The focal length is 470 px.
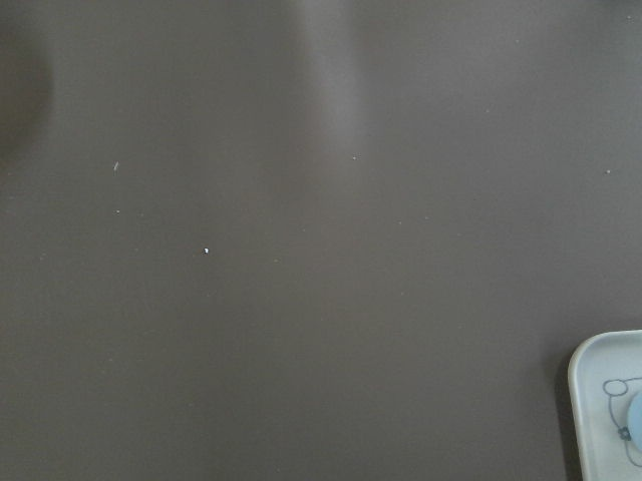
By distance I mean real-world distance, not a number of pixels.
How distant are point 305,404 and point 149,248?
0.167 meters

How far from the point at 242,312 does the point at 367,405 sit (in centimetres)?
11.6

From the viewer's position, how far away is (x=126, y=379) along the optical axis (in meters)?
0.345

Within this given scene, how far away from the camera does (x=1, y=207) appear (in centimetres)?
36.3

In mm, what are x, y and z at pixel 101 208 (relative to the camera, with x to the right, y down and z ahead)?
(-171, -27, 363)

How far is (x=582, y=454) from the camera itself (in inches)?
12.98

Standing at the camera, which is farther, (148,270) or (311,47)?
(311,47)

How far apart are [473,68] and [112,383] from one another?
0.374 m

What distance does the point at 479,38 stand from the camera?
384 millimetres

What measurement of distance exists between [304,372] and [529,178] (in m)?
0.230

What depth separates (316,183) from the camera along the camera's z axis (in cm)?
36.6

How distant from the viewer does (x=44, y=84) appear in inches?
14.87

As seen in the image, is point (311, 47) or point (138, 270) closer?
point (138, 270)

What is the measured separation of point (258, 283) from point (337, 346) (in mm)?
76

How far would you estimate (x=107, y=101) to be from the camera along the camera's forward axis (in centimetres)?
37.6

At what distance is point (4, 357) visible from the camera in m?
0.347

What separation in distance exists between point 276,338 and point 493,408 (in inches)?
6.59

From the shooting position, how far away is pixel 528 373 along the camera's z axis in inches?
13.61

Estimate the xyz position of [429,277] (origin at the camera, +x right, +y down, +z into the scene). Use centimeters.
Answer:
(8.3, 2.6, 35.6)

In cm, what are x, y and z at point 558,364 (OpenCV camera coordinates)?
(17.6, 9.0, 34.7)

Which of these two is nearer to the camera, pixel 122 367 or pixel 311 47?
pixel 122 367
